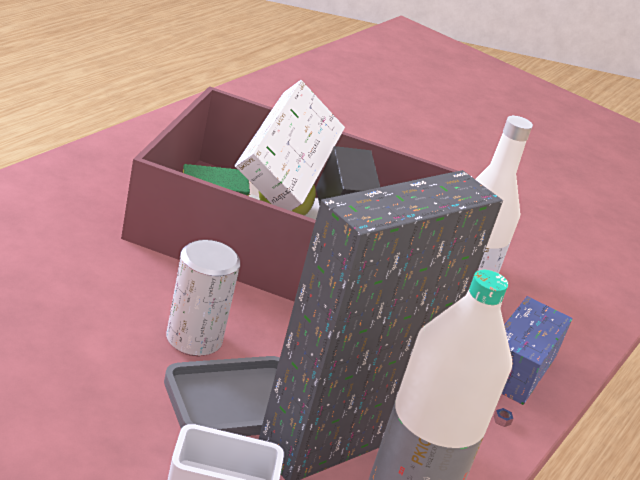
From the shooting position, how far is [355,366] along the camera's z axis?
42.34 inches

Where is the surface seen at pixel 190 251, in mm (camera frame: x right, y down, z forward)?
(-143, 13, 1216)

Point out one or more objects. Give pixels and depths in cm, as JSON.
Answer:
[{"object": "bottle", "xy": [449, 389], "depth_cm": 95.6}, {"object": "box", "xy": [532, 345], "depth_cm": 131.4}]

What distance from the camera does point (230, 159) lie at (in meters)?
1.616

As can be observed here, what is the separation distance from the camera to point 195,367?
1225 millimetres

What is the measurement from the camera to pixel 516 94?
6.974 feet

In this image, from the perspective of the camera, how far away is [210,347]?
1.256 metres

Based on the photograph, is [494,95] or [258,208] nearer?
[258,208]

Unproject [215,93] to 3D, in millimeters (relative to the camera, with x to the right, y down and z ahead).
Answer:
(-149, -209, 1572)

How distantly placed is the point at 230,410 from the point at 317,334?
0.205 m

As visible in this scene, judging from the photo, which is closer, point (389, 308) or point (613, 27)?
point (389, 308)

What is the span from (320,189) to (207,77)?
92.52 inches

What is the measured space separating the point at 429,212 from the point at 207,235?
1.434ft

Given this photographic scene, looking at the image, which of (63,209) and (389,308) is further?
(63,209)

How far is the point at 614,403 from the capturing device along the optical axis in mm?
2721

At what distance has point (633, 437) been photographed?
2.625 m

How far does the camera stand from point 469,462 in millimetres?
1018

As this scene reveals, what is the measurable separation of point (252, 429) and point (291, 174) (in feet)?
1.177
